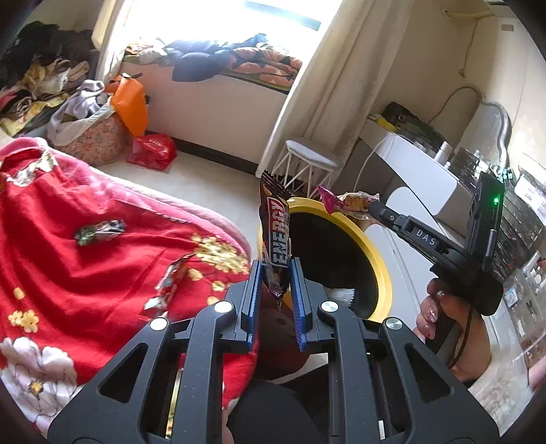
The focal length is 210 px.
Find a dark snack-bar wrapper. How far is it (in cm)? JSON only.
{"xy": [273, 196], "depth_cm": 12.9}
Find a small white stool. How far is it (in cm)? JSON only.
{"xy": [311, 153], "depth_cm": 101.8}
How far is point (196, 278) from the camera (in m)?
0.238
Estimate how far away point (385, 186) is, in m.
1.379
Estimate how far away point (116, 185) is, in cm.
28.7
